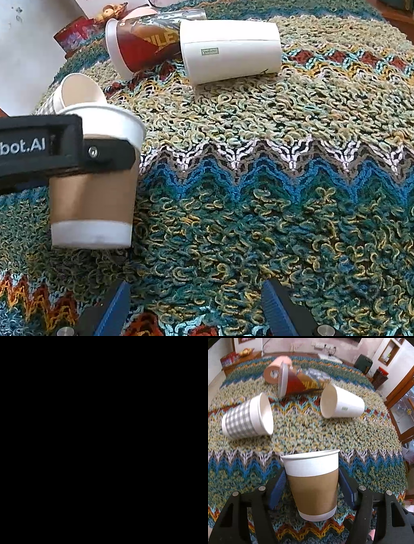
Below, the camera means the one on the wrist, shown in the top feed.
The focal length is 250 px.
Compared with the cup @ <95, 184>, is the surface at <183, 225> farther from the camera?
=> yes
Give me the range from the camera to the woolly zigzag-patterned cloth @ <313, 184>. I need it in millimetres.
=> 153 millimetres
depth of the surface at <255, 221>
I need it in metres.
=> 0.150 metres
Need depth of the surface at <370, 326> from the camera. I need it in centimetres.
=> 9.3 centimetres
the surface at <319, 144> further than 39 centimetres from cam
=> no
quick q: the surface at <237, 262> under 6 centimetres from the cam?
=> no
